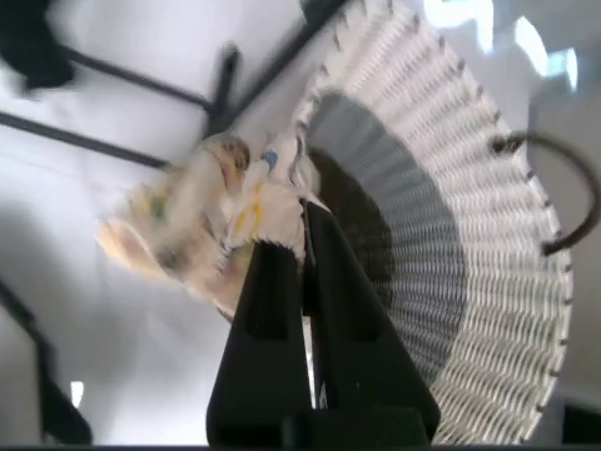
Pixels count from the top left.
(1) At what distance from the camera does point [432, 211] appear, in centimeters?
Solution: 61.7 cm.
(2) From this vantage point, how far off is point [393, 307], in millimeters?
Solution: Approximately 694 mm.
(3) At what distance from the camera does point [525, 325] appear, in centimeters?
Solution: The depth is 49.8 cm.
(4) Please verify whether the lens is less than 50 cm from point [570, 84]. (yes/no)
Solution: No
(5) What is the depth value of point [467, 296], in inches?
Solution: It's roughly 22.9 in from the lens.
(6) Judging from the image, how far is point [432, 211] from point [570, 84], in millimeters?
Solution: Close to 834 mm.
